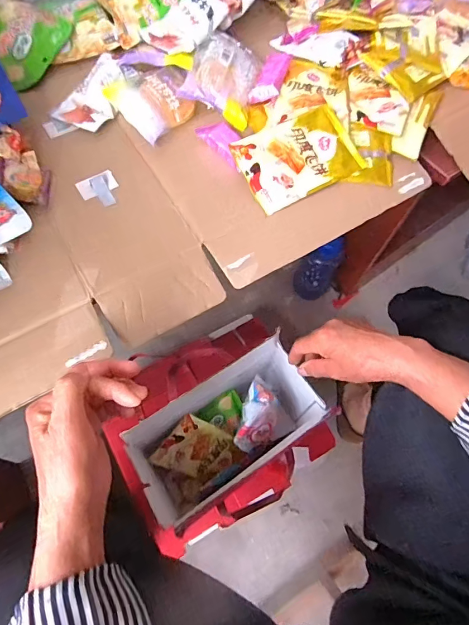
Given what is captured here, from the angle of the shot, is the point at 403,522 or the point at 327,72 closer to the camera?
the point at 403,522

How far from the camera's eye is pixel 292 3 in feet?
2.098

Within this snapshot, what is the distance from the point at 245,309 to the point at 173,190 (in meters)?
0.490

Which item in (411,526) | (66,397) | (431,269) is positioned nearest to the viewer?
(66,397)

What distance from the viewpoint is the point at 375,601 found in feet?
1.442

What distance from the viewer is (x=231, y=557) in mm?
753

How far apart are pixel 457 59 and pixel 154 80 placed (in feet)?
1.482

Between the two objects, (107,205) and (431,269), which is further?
(431,269)

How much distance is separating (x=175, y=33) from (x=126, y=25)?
8.1cm

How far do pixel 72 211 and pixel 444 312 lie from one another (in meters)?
0.458

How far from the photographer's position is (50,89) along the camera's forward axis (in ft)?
1.857

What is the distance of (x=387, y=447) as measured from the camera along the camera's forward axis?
0.507 metres

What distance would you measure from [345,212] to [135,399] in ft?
1.160

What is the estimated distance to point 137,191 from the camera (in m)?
0.506

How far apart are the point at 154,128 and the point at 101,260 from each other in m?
0.191

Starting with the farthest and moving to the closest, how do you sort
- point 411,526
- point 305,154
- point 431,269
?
1. point 431,269
2. point 305,154
3. point 411,526

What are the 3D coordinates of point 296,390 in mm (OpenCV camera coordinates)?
(104, 130, 666)

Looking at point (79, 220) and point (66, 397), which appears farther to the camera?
point (79, 220)

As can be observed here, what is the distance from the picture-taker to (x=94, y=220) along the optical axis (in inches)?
19.12

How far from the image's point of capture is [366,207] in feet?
1.704

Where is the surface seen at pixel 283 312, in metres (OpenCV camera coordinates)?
(0.123, 0.001, 0.997)

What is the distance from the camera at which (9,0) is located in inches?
23.05

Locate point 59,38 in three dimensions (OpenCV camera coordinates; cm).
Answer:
(-25.1, -39.3, 57.5)
